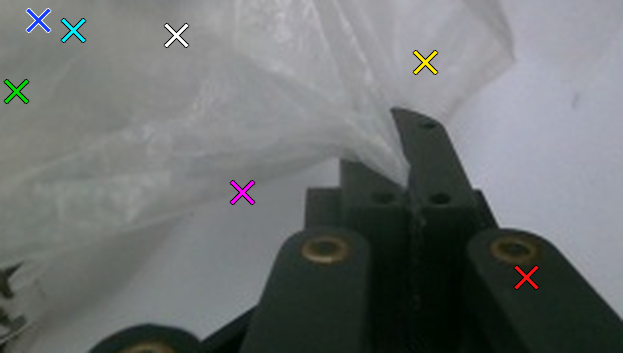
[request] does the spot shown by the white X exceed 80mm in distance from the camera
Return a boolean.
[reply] true
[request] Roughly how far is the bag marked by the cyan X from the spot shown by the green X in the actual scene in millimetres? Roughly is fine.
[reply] 22mm
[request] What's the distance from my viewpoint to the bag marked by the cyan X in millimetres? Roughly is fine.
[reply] 140mm
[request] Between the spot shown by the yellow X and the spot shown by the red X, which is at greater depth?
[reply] the spot shown by the yellow X
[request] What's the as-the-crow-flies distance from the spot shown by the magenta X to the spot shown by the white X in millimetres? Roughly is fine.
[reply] 47mm
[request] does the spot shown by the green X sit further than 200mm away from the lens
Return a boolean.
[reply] false
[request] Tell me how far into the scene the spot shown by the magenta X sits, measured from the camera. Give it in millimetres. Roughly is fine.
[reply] 123mm
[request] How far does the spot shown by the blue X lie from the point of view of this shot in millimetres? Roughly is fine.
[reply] 140mm
